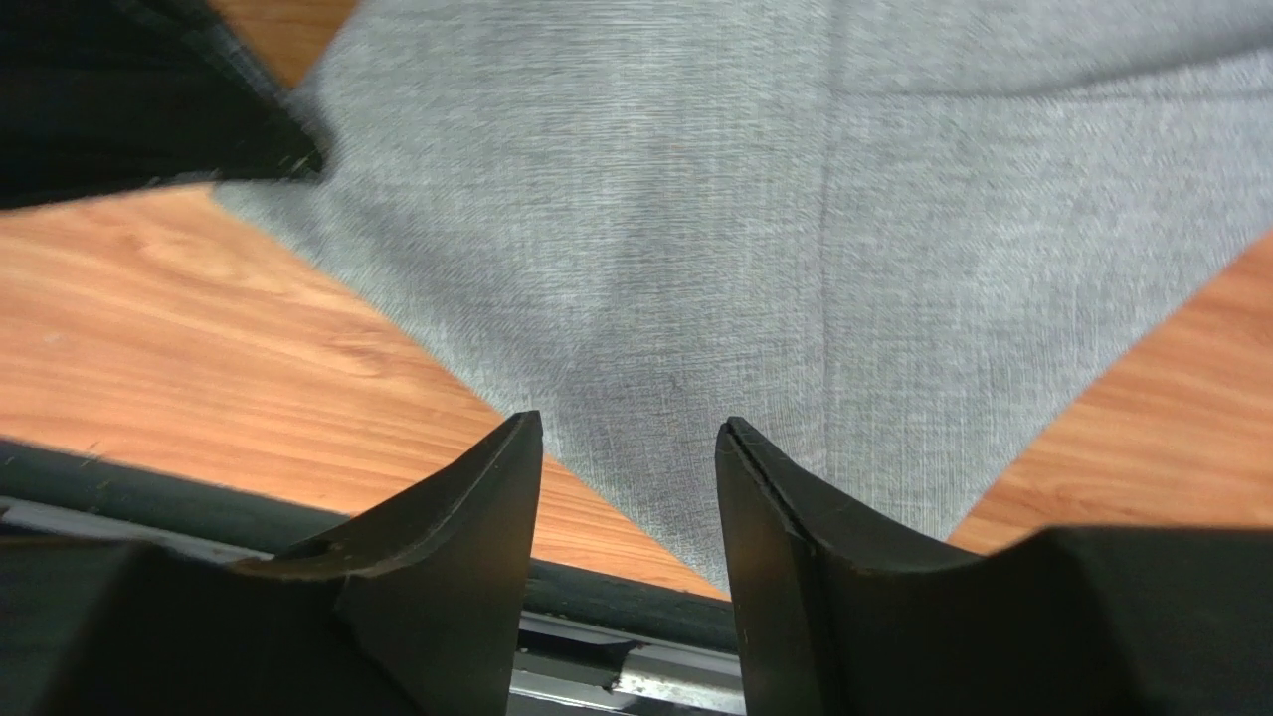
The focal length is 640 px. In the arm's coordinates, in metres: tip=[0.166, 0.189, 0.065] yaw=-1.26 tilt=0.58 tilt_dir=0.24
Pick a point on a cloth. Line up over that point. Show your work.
Cloth: pixel (823, 217)
Where the gripper would land: (621, 369)
Error right in the picture ≈ 0.060 m
Error up in the picture ≈ 0.044 m
Picture right, in the arm's axes = (cos(yaw), sin(yaw)) = (cos(-1.26), sin(-1.26)) = (0.306, -0.952)
Picture up, in the arm's axes = (-sin(yaw), cos(yaw)) = (0.952, 0.306)
Move = error right · picture right + error up · picture up = 0.060 · (0.306, -0.952) + 0.044 · (0.952, 0.306) = (0.060, -0.044) m
Goal = tip + move = (0.166, 0.189) + (0.060, -0.044) = (0.226, 0.145) m
Distance to move = √(0.060² + (-0.044)²) = 0.074 m
Already lined up (within 0.02 m)? 0.074 ≥ 0.02, so no
